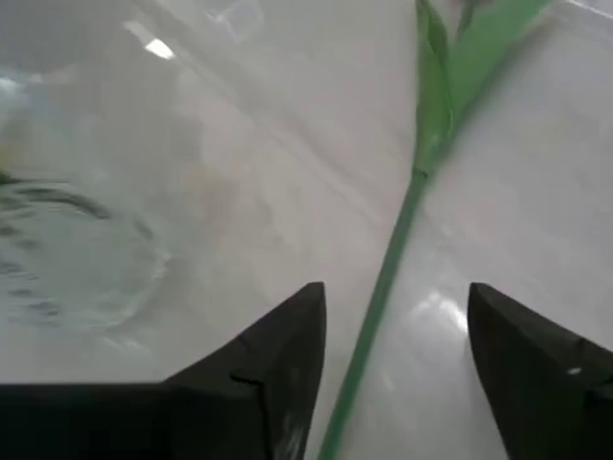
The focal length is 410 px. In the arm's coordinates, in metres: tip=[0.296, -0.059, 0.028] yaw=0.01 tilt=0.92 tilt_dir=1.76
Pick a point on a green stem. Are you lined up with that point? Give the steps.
Green stem: pixel (376, 308)
Where the gripper would land, going straight down: (414, 338)
Offset right in the image ≈ -0.013 m
Offset up in the image ≈ 0.011 m
Image right, in the arm's axes = (cos(yaw), sin(yaw)) = (cos(0.01), sin(0.01)) = (1.000, 0.010)
Image up, in the arm's axes = (-sin(yaw), cos(yaw)) = (-0.010, 1.000)
Move = offset right × image right + offset up × image up = -0.013 × (1.000, 0.010) + 0.011 × (-0.010, 1.000) = (-0.013, 0.011) m
Goal = tip + move = (0.296, -0.059) + (-0.013, 0.011) = (0.283, -0.048) m
Length of the move = √((-0.013)² + 0.011²) = 0.017 m
Lined up (within 0.02 m)? 0.017 < 0.02, so yes
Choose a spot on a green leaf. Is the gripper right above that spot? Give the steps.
Green leaf: pixel (501, 21)
Where the gripper would land, going straight down: (414, 338)
Offset right in the image ≈ 0.050 m
Offset up in the image ≈ 0.143 m
Image right, in the arm's axes = (cos(yaw), sin(yaw)) = (cos(0.01), sin(0.01)) = (1.000, 0.010)
Image up, in the arm's axes = (-sin(yaw), cos(yaw)) = (-0.010, 1.000)
Move = offset right × image right + offset up × image up = 0.050 × (1.000, 0.010) + 0.143 × (-0.010, 1.000) = (0.049, 0.143) m
Goal = tip + move = (0.296, -0.059) + (0.049, 0.143) = (0.345, 0.084) m
Length of the move = √(0.049² + 0.143²) = 0.151 m
Lined up (within 0.02 m)? 0.151 ≥ 0.02, so no
